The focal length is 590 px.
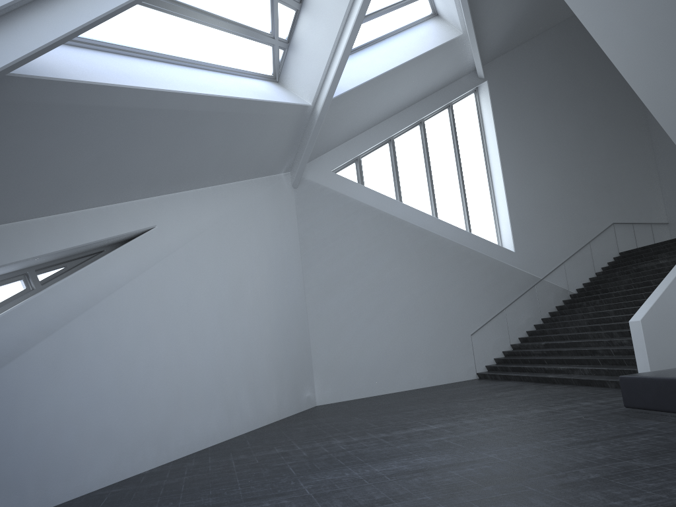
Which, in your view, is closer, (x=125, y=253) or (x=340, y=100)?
(x=125, y=253)

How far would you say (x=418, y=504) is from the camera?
5.08 metres

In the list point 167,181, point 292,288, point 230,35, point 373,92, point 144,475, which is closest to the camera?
point 144,475

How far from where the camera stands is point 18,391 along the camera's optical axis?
6415mm

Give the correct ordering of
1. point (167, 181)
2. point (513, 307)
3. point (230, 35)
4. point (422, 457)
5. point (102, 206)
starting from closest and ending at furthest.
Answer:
point (422, 457)
point (102, 206)
point (167, 181)
point (230, 35)
point (513, 307)

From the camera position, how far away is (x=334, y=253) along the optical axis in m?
15.5

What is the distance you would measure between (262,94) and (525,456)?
828 cm

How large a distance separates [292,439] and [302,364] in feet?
14.8

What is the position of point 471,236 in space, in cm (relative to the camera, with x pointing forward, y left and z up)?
(1797, -408, 54)

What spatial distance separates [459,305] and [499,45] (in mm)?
8890

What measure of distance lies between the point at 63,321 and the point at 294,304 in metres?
7.37

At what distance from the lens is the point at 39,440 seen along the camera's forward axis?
6.58 metres

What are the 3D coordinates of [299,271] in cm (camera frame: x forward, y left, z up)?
(1477, 97, -46)

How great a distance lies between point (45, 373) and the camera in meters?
6.80

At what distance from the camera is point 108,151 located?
790 centimetres

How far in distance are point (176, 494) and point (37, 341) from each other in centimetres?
237

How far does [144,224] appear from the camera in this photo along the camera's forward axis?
927 centimetres

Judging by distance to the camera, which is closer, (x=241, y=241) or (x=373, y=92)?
(x=241, y=241)

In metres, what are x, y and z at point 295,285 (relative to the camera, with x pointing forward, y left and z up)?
(14.39, 1.05, -0.79)

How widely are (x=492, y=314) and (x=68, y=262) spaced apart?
42.2ft

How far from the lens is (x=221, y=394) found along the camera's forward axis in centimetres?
1037

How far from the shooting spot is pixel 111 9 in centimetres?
583

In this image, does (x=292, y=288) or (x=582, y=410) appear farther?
(x=292, y=288)
